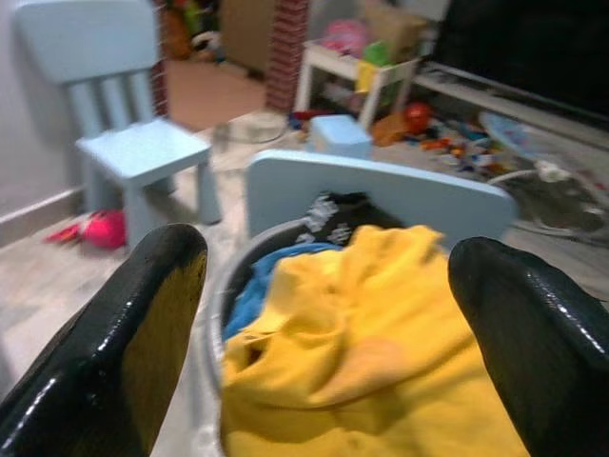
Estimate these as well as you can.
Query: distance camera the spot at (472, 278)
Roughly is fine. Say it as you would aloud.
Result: Nine centimetres.
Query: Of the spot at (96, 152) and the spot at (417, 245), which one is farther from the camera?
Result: The spot at (96, 152).
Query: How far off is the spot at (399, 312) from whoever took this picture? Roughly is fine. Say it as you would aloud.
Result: Twenty-nine centimetres.
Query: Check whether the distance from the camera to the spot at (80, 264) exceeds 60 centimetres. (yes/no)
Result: Yes.
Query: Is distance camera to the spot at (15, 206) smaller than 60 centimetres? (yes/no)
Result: No.
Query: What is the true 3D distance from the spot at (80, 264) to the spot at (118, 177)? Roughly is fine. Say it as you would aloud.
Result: Thirty centimetres.
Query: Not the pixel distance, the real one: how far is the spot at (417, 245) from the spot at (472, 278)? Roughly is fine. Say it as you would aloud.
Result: Twenty-seven centimetres.
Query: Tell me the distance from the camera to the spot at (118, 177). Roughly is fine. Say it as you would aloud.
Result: One hundred two centimetres.
